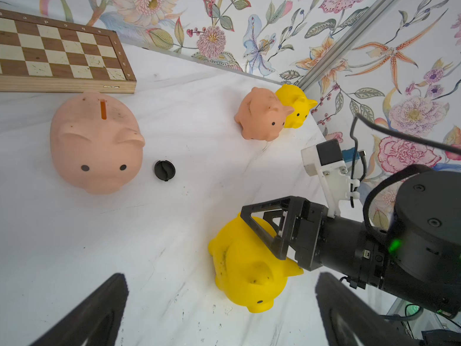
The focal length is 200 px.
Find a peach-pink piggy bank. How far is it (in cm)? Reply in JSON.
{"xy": [96, 138], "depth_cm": 20.6}
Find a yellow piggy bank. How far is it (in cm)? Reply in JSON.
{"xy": [252, 274], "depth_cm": 23.1}
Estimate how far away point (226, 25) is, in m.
0.540
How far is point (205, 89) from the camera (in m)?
0.501
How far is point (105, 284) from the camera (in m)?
0.083
